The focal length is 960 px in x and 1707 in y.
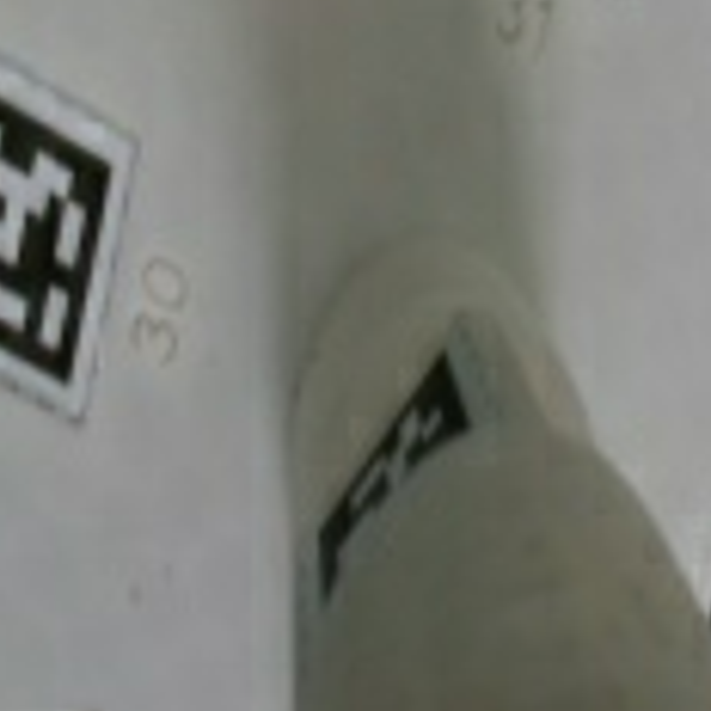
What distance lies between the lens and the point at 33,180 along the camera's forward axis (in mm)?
145

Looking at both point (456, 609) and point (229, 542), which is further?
point (229, 542)

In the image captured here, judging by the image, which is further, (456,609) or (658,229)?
(658,229)

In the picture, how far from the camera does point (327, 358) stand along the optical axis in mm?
145

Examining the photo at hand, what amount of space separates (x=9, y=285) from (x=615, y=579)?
0.333 ft

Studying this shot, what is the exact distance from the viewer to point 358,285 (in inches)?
5.84

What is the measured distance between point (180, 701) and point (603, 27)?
8.9 centimetres

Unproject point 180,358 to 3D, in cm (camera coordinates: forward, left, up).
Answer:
(15.0, 2.6, 0.0)

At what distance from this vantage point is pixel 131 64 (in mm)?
143

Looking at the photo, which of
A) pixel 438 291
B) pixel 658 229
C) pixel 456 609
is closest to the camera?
pixel 456 609

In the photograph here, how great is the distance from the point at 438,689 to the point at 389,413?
3.8 cm

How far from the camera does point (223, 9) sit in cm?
14.3

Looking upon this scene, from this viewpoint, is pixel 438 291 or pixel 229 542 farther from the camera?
pixel 229 542

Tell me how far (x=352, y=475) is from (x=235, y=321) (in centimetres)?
4.8

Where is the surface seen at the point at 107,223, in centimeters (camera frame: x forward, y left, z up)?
(14.6, 3.6, 1.1)

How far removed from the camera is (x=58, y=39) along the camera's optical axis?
142 mm

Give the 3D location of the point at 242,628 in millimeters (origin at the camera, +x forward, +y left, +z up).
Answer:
(156, 18, -24)

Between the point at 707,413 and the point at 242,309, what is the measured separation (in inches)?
3.04

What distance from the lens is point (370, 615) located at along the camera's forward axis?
86 millimetres

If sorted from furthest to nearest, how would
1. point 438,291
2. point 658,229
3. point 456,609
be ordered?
point 658,229
point 438,291
point 456,609

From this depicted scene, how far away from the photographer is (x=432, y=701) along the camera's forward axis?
0.071 meters

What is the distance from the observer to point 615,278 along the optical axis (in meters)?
0.154
